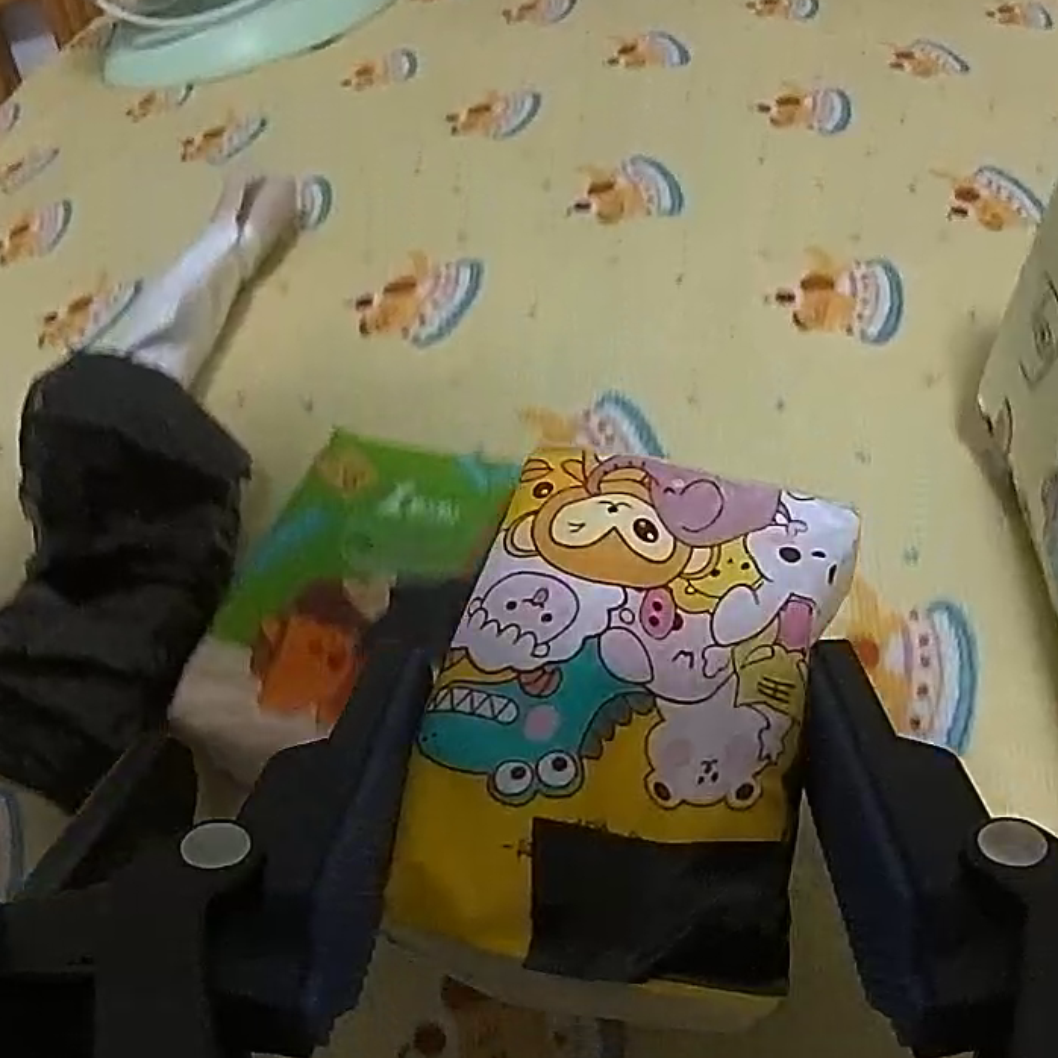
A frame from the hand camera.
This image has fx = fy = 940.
Question: Teleop here, how wide is the soft cartoon-printed tissue pack near (628, 676) so I can set the jaws (centimetres)? Number only.
Answer: 4.6

Question: Which is farther from the spot the photo was taken from, the black folded umbrella or the soft cartoon-printed tissue pack near (628, 676)?
Answer: black folded umbrella

Question: What distance is there between the black folded umbrella near (105, 570) and the green soft tissue pack near (378, 563) (centimetres)? Number only.
Answer: 5.6

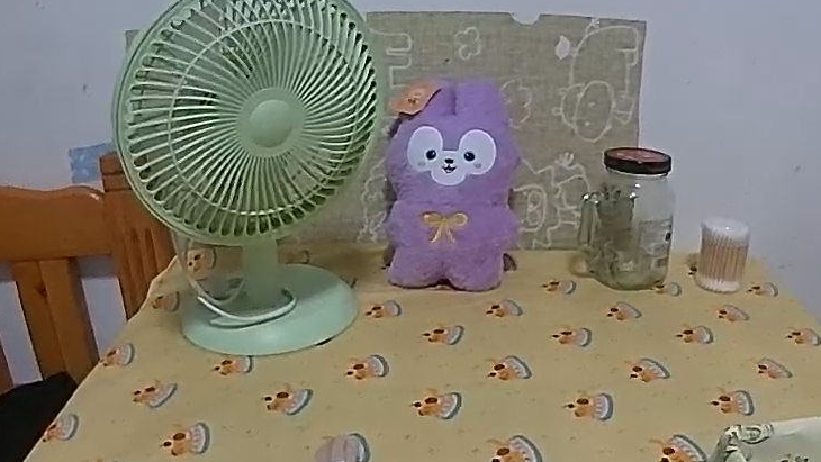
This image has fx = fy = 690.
Question: Teleop here, how wide is the purple plush so I can set the jaws (centimetres)? Number only.
Answer: 12.7

Question: Which is farther from the spot the photo was taken from, the purple plush or the table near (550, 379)?
Answer: purple plush

Question: What distance is there between the purple plush near (452, 190) and the table (centimetres)? Number only.
Answer: 23.3

